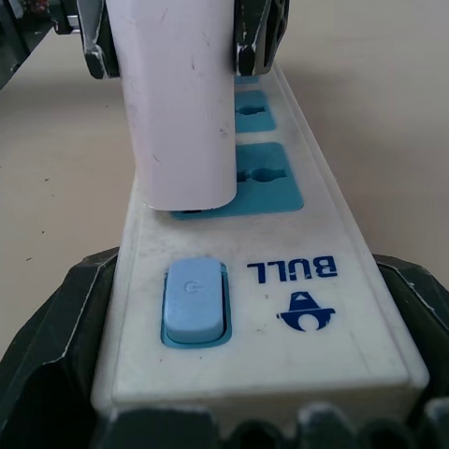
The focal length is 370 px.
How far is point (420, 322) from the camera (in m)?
0.066
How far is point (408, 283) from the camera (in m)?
0.072
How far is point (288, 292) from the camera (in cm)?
7.3
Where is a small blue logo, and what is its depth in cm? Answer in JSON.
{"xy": [302, 304], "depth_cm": 7.0}
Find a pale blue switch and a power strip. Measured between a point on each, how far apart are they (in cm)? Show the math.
Pale blue switch: pixel (194, 312), depth ~ 6.8 cm
Power strip: pixel (296, 264), depth ~ 7.8 cm
Difference across the image ~ 2.2 cm
Depth difference = 7.8 - 6.8 = 1.0 cm
Straight-line distance = sqrt(difference across the image**2 + depth difference**2) = sqrt(2.2**2 + 1.0**2) = 2.4 cm
